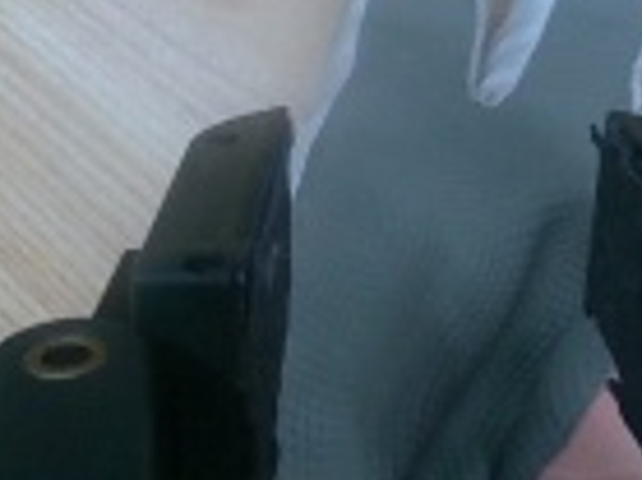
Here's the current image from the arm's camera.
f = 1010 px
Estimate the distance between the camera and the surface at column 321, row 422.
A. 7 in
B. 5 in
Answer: B
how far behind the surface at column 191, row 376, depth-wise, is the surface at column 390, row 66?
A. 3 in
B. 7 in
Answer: A
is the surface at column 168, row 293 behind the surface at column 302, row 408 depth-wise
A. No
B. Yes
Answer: A
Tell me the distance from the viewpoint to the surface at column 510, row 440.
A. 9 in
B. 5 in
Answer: B
